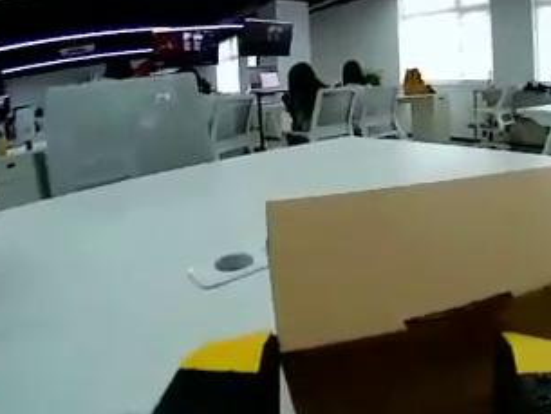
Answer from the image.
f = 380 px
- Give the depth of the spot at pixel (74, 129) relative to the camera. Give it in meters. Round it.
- 0.85 m
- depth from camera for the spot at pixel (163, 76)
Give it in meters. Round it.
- 0.98 m
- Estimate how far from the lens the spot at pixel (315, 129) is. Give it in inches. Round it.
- 116 in
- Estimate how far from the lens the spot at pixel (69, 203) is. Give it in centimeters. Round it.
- 71 cm
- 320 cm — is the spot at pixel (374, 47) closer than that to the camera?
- No
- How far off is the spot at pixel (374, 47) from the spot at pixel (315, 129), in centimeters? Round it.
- 321 cm
